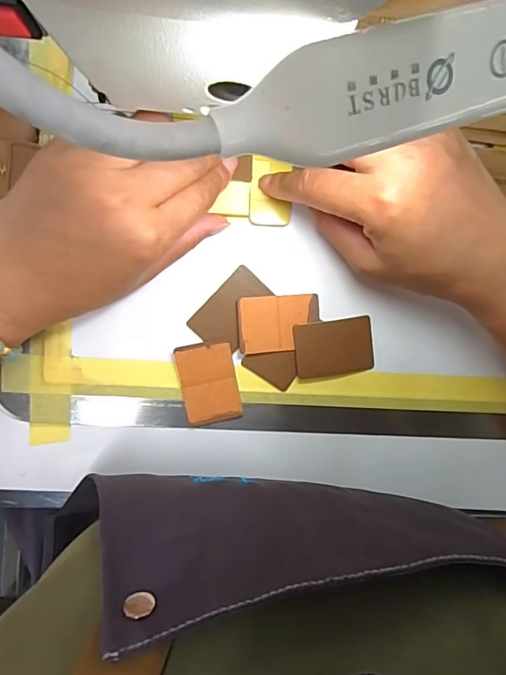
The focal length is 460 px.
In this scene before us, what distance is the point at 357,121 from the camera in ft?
0.39

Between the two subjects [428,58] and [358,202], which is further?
[358,202]

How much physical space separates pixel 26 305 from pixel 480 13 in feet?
0.69

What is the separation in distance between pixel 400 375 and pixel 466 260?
9.6 cm

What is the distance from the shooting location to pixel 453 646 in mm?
182

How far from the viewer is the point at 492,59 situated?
0.12 m

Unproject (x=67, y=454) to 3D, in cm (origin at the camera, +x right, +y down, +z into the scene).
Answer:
(-11.7, 7.4, 28.7)

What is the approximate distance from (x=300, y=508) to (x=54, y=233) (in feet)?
0.58

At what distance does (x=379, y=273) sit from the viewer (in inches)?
9.94

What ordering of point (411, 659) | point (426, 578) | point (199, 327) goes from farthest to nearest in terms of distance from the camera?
point (199, 327)
point (426, 578)
point (411, 659)

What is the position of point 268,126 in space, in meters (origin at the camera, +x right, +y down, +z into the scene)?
(0.004, -0.052, 0.112)

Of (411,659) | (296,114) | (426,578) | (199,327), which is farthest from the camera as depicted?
(199,327)

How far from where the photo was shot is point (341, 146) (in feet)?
0.39

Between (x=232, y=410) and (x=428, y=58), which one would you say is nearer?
(x=428, y=58)

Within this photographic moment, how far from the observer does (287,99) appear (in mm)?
111

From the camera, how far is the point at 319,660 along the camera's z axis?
17.3 centimetres

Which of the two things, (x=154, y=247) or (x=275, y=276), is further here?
(x=275, y=276)

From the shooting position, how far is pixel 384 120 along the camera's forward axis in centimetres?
12.1

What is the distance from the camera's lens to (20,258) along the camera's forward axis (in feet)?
0.71

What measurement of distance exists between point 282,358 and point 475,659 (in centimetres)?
17.5

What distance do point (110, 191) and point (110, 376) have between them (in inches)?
4.86

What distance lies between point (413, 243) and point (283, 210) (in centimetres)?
8.7

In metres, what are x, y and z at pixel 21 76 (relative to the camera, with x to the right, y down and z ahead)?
(-0.040, -0.045, 0.079)
